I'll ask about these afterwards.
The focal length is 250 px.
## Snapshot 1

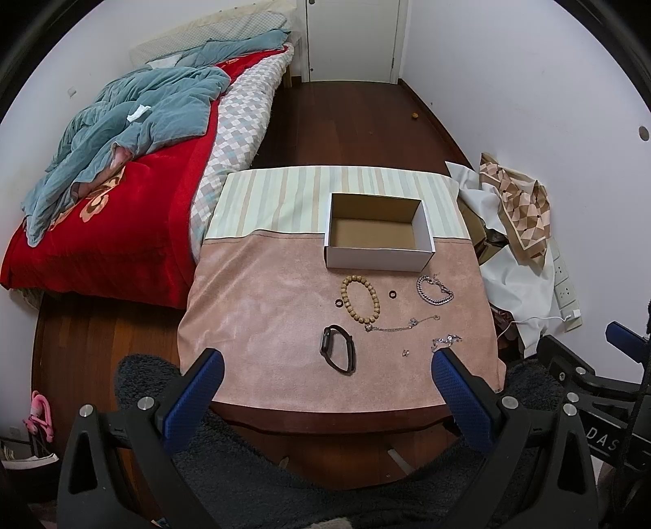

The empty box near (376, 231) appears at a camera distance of 0.488 metres.
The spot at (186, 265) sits 0.509 metres from the camera.
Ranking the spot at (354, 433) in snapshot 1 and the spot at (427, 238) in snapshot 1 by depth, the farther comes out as the spot at (427, 238) in snapshot 1.
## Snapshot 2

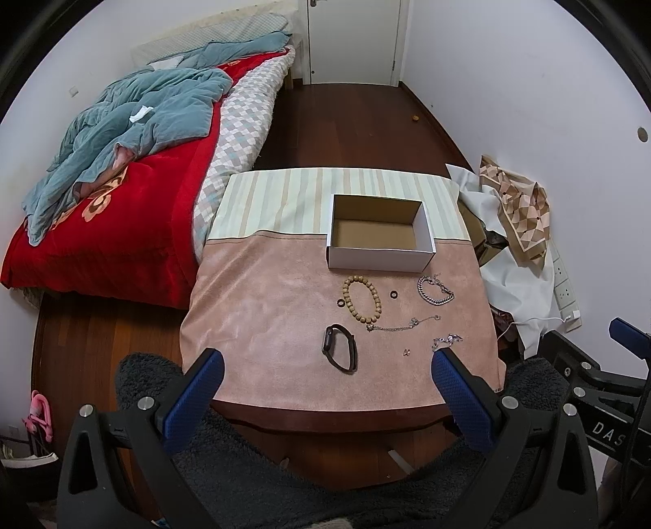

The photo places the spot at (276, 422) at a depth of 0.336 metres.
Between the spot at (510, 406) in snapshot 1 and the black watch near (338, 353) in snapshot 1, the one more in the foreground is the spot at (510, 406) in snapshot 1.
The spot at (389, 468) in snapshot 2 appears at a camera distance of 0.630 metres.
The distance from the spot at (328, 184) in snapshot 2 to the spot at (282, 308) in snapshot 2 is 0.311 metres.
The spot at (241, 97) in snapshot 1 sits 0.750 metres from the camera.
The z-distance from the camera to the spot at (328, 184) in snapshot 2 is 0.557 metres.
